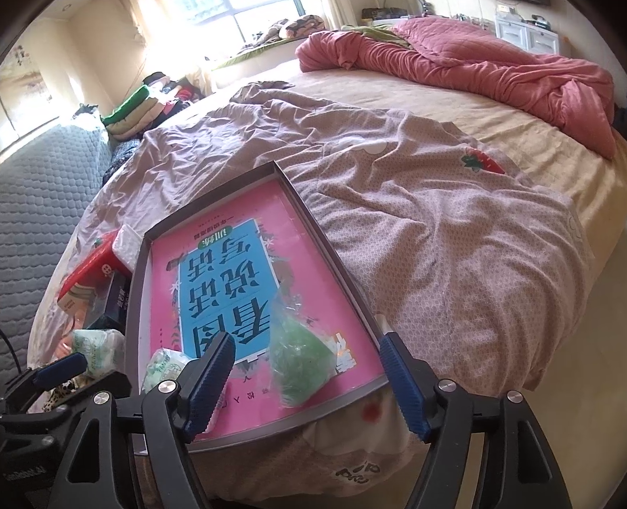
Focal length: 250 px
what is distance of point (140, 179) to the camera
57.1cm
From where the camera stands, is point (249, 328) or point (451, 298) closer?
point (451, 298)
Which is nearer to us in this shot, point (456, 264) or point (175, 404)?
point (175, 404)
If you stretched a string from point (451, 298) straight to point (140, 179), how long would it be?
77.0cm
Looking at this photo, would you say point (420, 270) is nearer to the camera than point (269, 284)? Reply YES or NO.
YES
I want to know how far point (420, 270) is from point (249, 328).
15.2cm
